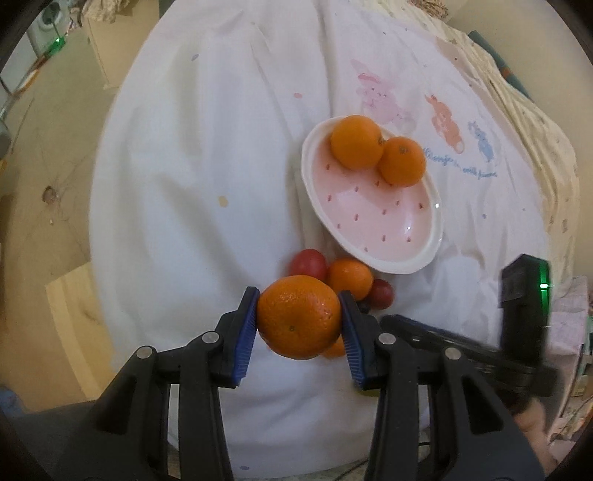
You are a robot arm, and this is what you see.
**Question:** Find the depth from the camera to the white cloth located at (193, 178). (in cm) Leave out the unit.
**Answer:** 16.4

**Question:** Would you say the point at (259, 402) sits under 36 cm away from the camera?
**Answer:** yes

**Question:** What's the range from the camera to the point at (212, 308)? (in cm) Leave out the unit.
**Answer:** 16.0

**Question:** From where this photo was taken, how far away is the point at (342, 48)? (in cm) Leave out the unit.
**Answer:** 29.8

